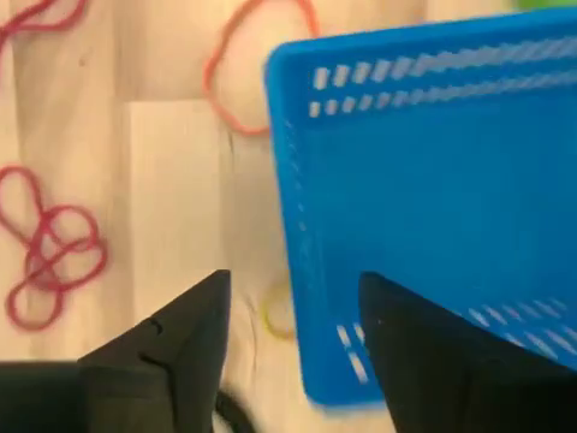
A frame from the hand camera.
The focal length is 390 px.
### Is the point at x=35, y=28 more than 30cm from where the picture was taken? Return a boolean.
False

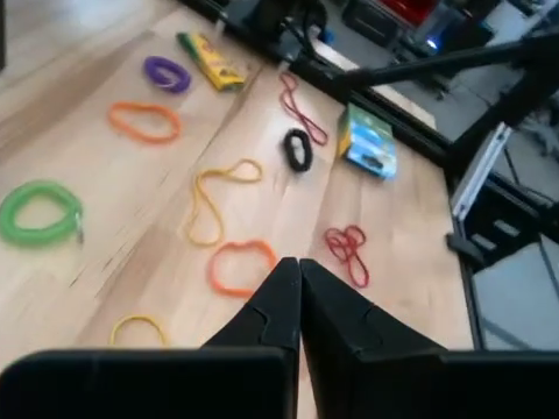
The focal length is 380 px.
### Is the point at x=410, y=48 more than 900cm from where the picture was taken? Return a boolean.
False

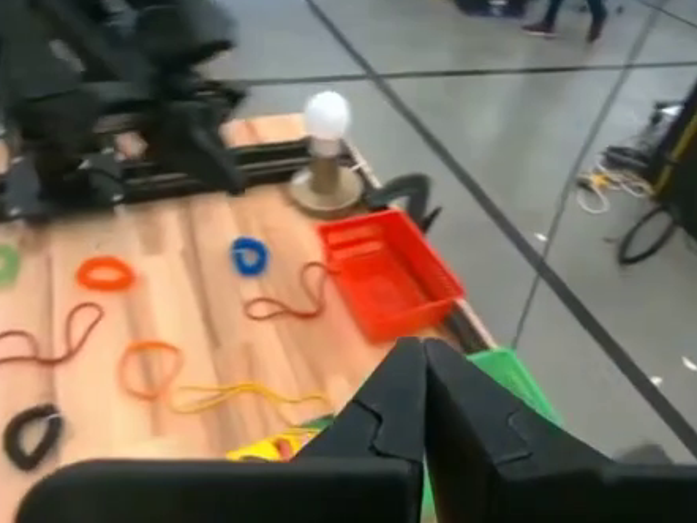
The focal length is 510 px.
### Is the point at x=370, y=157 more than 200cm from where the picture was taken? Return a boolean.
True

